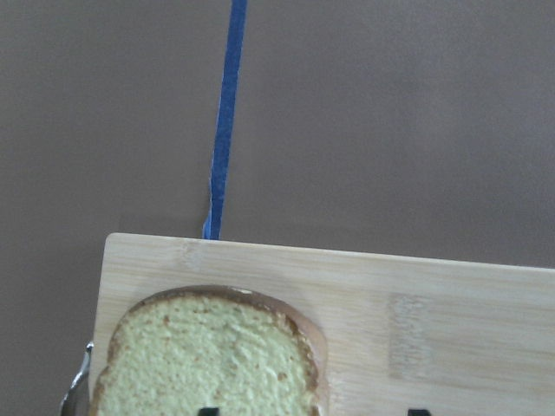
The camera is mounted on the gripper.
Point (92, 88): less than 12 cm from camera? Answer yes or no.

no

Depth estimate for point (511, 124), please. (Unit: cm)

The depth is 20.1 cm.

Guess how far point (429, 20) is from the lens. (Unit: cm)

21.5 cm or so.

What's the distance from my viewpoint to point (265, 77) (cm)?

Close to 23.1 cm.

